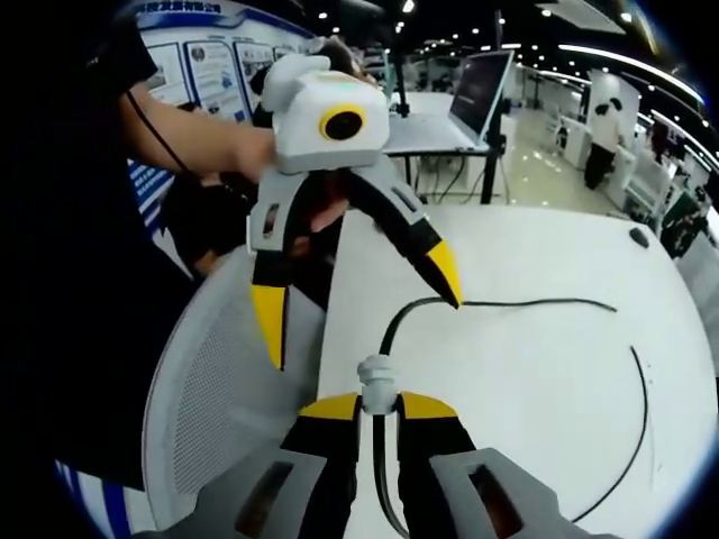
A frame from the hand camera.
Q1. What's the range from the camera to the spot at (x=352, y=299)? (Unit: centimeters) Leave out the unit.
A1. 37.8

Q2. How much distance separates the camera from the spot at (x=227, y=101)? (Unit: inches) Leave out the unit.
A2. 54.3

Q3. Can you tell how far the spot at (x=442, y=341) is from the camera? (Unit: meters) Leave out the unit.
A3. 0.313

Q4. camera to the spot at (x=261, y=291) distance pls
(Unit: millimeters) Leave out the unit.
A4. 128

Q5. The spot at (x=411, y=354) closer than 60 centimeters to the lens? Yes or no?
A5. Yes.

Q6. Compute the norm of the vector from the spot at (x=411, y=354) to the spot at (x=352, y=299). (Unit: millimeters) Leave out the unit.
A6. 131

